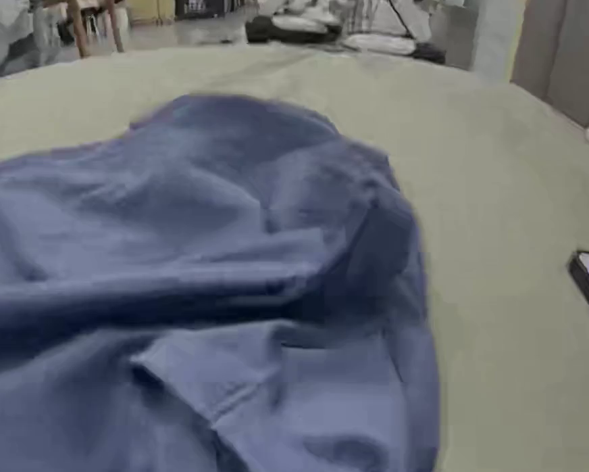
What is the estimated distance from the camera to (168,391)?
0.337 ft

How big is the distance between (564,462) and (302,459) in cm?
10.4

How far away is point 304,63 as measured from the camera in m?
0.57

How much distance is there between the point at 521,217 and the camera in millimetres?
238

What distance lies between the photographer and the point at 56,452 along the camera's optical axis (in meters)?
0.09

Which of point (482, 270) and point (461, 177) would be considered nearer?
point (482, 270)

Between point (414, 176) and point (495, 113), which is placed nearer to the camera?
point (414, 176)

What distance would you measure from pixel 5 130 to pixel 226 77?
27.1 centimetres

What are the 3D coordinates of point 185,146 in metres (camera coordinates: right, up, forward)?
(-0.061, 0.054, 0.216)

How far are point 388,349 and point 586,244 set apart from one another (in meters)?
0.20

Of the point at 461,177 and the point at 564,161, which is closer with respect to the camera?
the point at 461,177

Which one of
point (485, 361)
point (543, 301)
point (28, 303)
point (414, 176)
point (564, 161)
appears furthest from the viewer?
point (564, 161)

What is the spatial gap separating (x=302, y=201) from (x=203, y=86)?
31.1cm

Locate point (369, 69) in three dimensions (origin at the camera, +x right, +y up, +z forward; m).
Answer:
(0.117, 0.264, 0.574)

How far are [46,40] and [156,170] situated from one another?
5.130 ft

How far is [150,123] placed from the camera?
0.794 feet

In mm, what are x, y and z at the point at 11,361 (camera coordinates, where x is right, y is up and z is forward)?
(-102, -39, 108)

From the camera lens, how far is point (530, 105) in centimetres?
58.2

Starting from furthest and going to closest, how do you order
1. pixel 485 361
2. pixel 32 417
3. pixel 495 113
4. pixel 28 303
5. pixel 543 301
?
pixel 495 113
pixel 543 301
pixel 485 361
pixel 28 303
pixel 32 417

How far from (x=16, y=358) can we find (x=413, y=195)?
0.743 feet

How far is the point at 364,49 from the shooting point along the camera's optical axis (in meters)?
2.50

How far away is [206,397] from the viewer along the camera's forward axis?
0.318ft

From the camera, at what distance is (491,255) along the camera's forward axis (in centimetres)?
19.7
